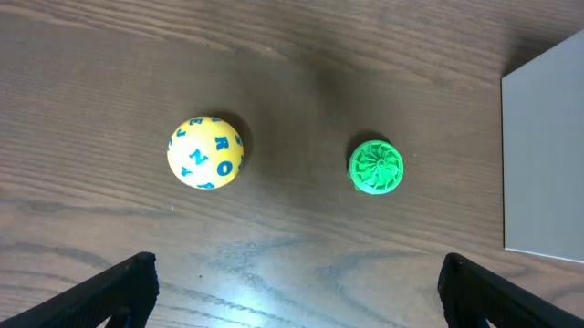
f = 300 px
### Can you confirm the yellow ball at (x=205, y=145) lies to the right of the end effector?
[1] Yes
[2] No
2

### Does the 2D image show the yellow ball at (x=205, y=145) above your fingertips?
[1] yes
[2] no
1

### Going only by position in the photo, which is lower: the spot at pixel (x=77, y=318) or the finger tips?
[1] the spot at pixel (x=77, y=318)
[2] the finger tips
1

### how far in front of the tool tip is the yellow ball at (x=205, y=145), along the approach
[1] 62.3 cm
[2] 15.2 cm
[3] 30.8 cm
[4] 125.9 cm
2

